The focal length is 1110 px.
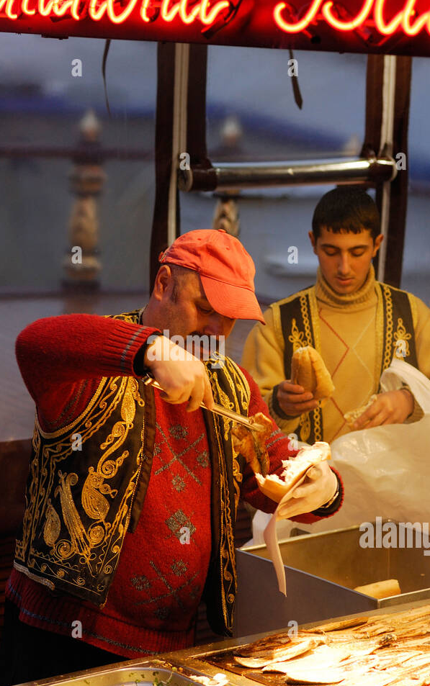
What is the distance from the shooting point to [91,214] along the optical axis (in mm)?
4220

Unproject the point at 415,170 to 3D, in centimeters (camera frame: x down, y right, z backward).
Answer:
(-75, 88, -491)

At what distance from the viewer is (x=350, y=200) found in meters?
4.17

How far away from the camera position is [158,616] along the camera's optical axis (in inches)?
97.4

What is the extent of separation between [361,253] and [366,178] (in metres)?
0.65

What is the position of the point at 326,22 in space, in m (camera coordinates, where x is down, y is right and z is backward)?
(-1.07, 0.37, -3.78)

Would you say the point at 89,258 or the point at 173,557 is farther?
the point at 89,258

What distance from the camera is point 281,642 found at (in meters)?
2.38

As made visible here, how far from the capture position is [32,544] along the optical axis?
2443 mm

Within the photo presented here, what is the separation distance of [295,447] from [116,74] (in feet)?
6.50

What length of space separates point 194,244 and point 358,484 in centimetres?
173

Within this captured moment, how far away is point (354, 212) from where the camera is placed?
416cm

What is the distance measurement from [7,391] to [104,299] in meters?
0.51

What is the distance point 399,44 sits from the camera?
3812 millimetres

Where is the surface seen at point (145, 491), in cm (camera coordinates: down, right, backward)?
(33, -15, -243)

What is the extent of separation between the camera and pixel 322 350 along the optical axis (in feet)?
14.1

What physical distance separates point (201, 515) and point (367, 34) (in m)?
1.97

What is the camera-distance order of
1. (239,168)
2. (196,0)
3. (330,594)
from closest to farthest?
(330,594)
(196,0)
(239,168)

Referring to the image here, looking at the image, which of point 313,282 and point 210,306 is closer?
point 210,306

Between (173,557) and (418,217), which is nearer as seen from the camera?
(173,557)

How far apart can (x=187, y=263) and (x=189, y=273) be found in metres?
0.02

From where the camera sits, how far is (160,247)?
4348 millimetres

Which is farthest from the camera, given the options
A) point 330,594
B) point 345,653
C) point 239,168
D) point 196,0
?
point 239,168
